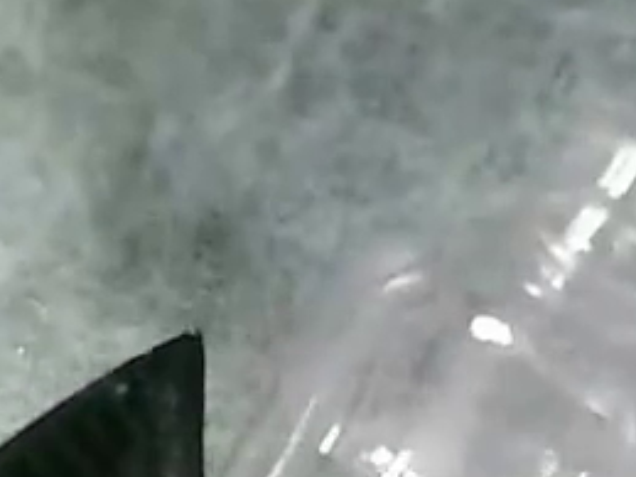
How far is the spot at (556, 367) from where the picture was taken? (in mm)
131 mm
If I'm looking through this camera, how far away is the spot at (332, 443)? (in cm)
13.3 cm
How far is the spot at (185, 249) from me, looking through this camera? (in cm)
11.9 cm
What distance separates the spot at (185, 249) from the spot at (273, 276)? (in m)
0.010 m
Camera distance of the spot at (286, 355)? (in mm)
127 mm
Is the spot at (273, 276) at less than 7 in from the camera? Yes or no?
yes
